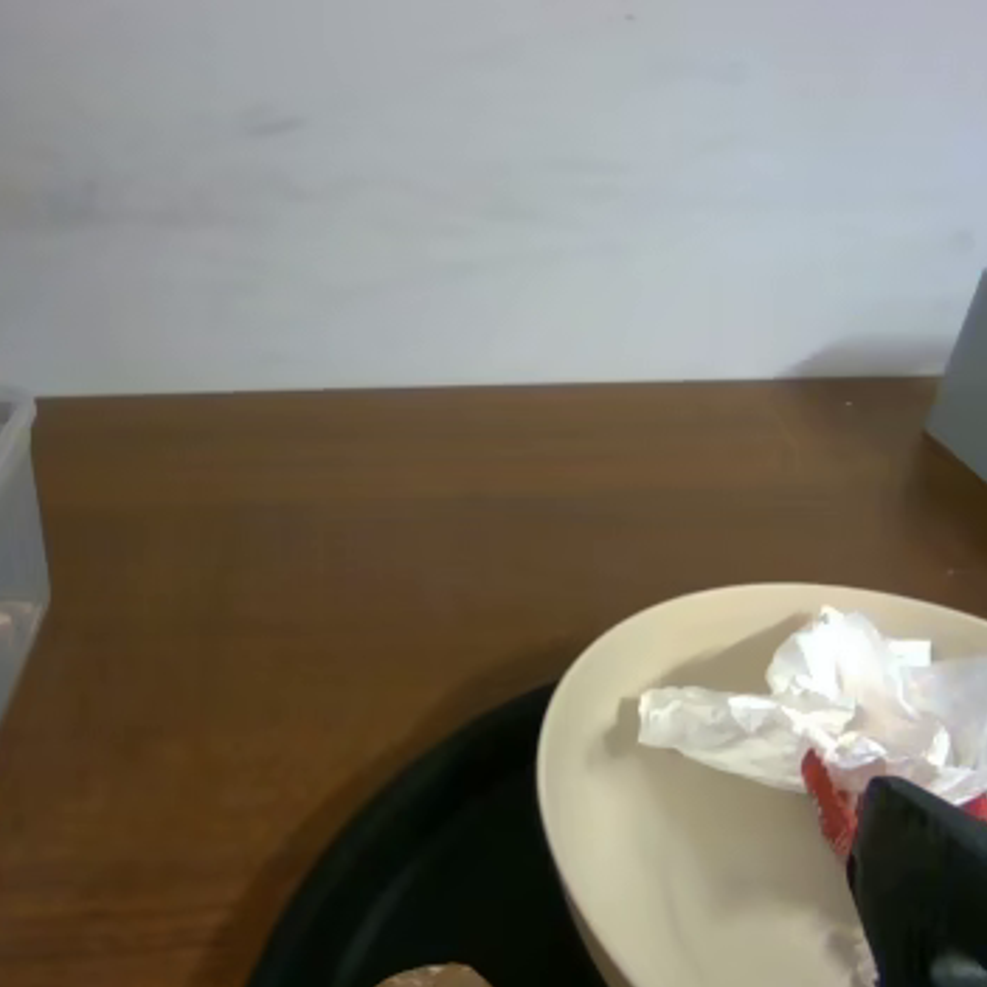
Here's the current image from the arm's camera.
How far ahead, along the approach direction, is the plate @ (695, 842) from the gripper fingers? Still 145 millimetres.
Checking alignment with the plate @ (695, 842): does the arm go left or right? Right!
